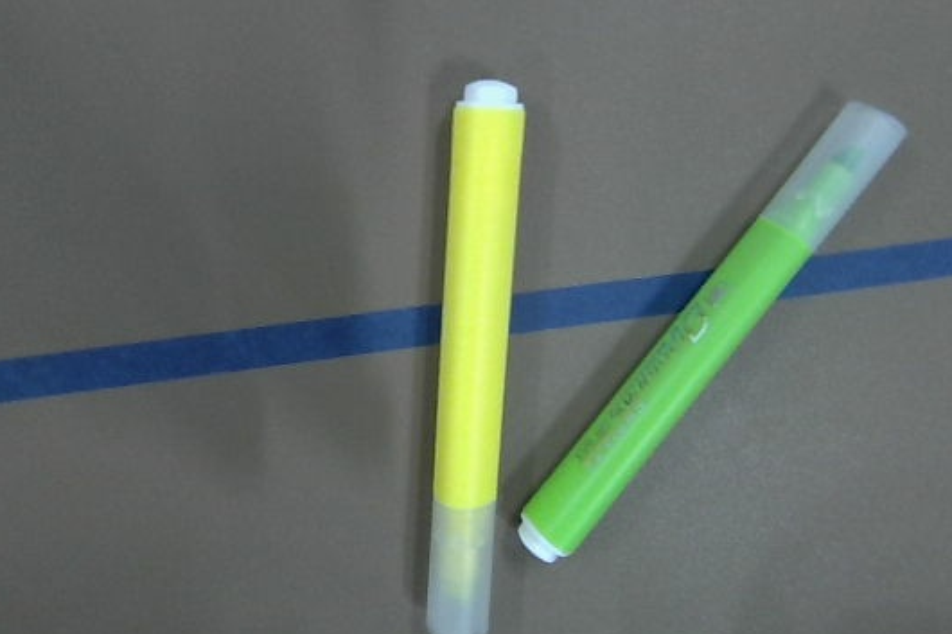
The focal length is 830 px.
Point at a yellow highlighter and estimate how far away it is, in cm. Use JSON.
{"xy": [489, 115], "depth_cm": 18.0}
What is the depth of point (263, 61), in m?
0.189
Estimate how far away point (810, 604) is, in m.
0.227
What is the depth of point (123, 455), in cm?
19.9
